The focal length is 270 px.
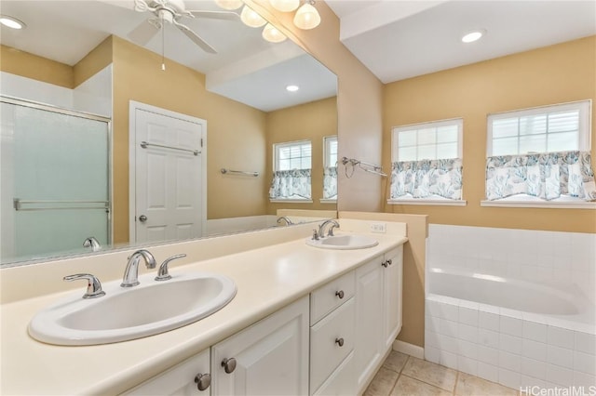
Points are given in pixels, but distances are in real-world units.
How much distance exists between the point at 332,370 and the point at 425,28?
8.30 feet

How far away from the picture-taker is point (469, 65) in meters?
2.73

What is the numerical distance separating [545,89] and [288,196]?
8.39 ft

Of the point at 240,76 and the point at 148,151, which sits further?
the point at 240,76

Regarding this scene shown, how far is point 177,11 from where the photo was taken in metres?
1.16

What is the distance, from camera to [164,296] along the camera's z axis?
89cm

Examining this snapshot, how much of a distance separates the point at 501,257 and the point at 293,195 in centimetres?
212

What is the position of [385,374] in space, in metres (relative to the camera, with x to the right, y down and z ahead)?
(0.58, 1.17, 1.76)

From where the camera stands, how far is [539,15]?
2.01 m

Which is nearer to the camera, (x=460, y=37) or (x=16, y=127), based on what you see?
(x=16, y=127)

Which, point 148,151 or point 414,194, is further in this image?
point 414,194

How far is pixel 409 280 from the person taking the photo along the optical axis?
198cm

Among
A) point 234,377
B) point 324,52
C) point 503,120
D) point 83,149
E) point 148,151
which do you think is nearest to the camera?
point 234,377

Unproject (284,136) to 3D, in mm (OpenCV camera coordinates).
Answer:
(-91, -417, 1787)

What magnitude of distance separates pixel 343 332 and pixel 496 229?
2.21 metres

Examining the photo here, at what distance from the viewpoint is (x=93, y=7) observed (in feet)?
3.04

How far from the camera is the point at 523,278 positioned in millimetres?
2377

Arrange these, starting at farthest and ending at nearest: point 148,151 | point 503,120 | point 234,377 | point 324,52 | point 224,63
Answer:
point 503,120, point 324,52, point 224,63, point 148,151, point 234,377

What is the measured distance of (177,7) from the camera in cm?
116

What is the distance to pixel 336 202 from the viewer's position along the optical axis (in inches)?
88.4

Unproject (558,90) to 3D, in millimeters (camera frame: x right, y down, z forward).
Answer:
(2298, -950, 2346)

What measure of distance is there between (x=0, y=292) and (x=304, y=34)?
2101 mm

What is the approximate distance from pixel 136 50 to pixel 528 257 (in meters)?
3.22
